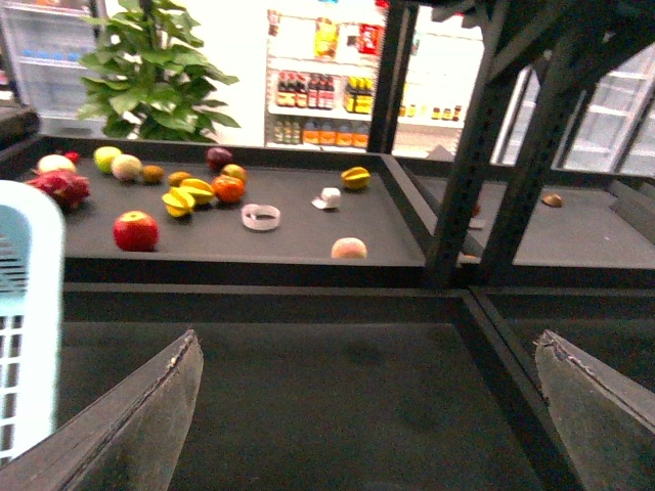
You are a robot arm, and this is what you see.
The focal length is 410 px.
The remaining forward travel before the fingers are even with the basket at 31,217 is 16 centimeters.
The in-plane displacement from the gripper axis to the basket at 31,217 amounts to 20 centimeters left and 4 centimeters down.
